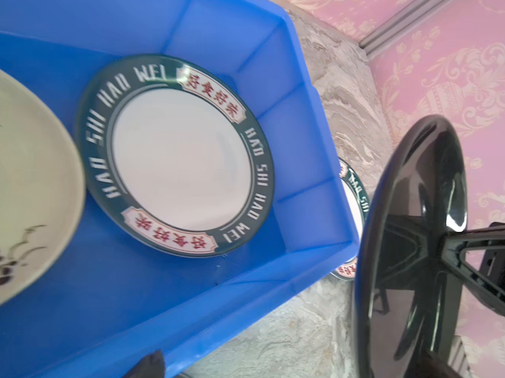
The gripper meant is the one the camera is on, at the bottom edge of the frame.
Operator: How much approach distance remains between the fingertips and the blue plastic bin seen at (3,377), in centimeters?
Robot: About 3.8 centimeters, forward only.
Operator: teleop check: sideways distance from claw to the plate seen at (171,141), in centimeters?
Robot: Something like 10.3 centimeters to the left.
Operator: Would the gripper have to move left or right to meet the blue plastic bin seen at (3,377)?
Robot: It's left for the blue plastic bin seen at (3,377).
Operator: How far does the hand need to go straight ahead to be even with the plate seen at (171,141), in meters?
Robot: 0.181 meters forward.
